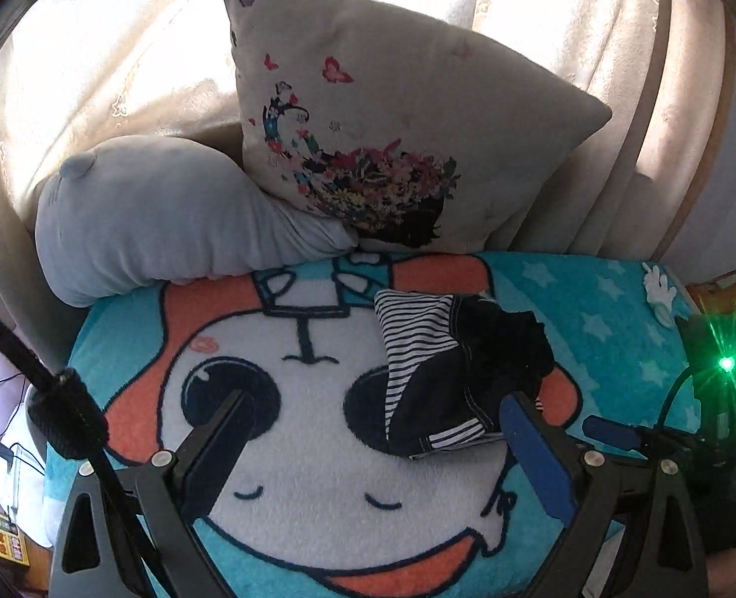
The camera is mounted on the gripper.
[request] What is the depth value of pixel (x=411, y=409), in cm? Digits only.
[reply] 21.6
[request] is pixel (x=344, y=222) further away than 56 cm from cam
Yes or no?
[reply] no
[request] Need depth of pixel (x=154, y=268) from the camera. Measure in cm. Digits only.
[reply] 27.7
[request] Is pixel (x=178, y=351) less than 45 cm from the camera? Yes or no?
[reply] yes
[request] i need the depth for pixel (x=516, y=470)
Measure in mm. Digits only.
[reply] 217
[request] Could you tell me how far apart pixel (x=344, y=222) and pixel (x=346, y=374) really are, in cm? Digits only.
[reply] 16.5
